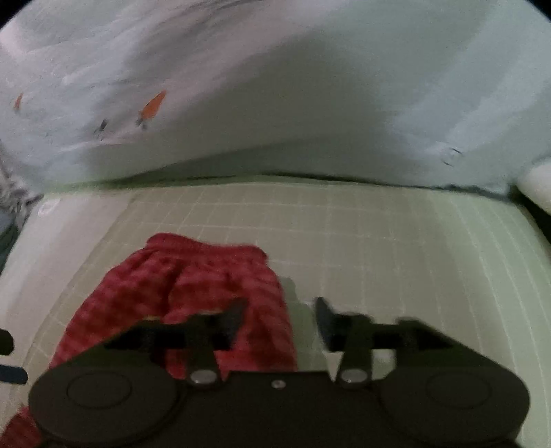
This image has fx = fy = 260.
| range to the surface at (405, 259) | 261 mm |
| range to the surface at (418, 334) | 77 mm |
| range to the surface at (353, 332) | 82 mm |
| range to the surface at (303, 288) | 246 mm |
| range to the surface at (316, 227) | 310 mm |
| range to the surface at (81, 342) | 149 mm |
